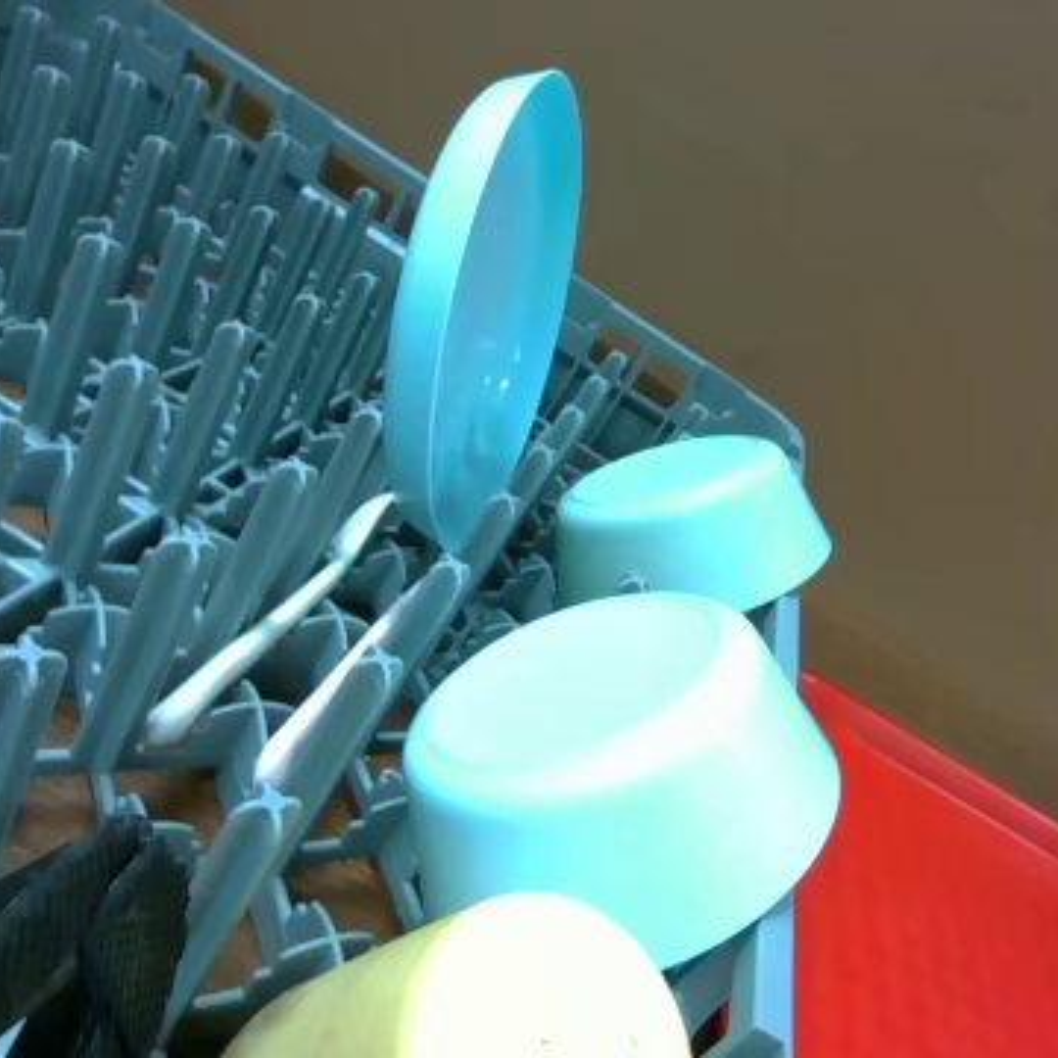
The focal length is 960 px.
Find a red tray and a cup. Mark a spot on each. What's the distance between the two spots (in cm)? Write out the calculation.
Red tray: pixel (947, 968), depth: about 39.8 cm
Cup: pixel (621, 765), depth: about 21.4 cm
Gap across the image: about 18.7 cm
Depth gap = 39.8 - 21.4 = 18.4 cm
Straight-line distance = sqrt(gap across the image^2 + depth gap^2) = sqrt(18.7^2 + 18.4^2) = 26.2 cm
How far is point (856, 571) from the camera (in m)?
0.640
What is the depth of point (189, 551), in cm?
22.2
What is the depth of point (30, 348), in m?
0.354
